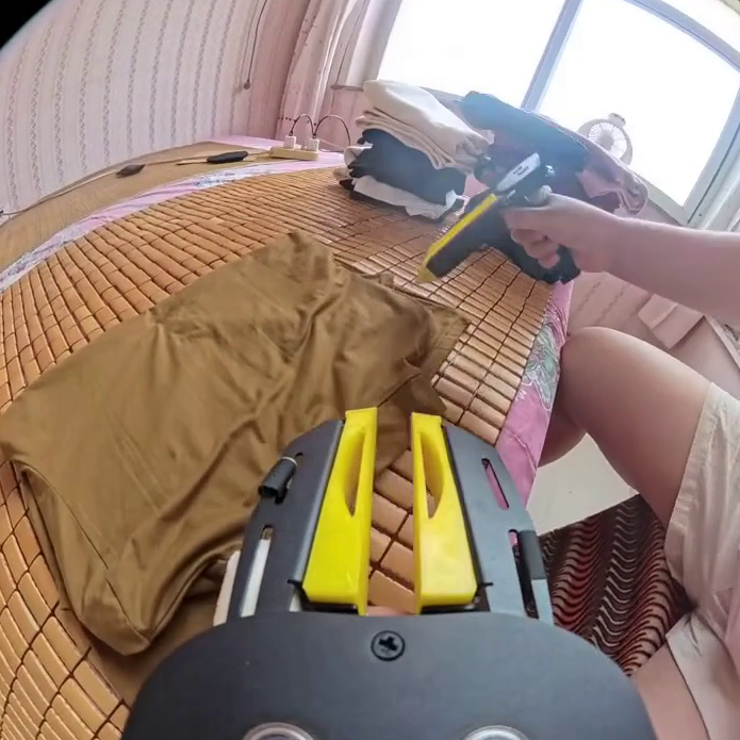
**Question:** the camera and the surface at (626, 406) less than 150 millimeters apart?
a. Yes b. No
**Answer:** b

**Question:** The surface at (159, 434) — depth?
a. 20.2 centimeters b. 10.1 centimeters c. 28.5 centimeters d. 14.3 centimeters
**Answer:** a

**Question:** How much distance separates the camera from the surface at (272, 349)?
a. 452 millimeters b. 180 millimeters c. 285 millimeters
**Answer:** c

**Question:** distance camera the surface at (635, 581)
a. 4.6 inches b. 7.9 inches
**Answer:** b

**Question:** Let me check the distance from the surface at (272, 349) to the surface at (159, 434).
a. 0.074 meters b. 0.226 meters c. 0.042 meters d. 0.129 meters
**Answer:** d

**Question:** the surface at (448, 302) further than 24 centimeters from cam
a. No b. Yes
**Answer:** b

